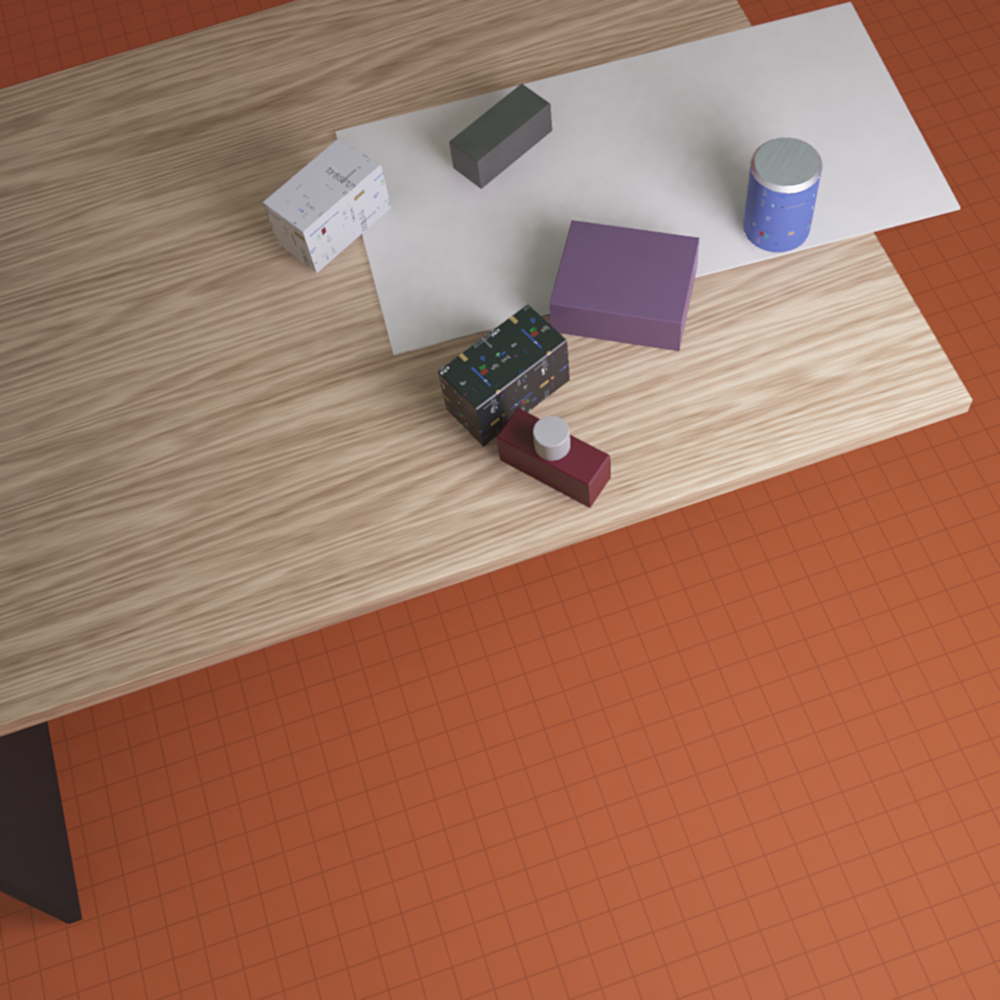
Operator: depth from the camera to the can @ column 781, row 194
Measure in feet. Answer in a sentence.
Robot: The depth at the can @ column 781, row 194 is 4.6 feet.
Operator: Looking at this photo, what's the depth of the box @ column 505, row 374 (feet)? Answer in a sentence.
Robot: The picture puts the box @ column 505, row 374 at a depth of 4.5 feet.
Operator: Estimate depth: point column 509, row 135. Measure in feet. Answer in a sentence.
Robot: Relative to the camera, point column 509, row 135 sits at a depth of 5.1 feet.
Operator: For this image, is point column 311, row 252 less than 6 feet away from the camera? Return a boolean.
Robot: True
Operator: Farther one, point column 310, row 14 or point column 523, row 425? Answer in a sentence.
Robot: Given point column 310, row 14 and point column 523, row 425, the farther one from the lens is point column 310, row 14.
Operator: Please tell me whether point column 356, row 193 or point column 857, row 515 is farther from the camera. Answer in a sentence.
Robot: Ranking point column 356, row 193 and point column 857, row 515 by depth, the farther comes out as point column 857, row 515.
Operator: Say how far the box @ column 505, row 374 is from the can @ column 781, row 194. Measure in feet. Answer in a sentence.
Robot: Measured in 3D, the distance from the box @ column 505, row 374 to the can @ column 781, row 194 is 1.1 feet.
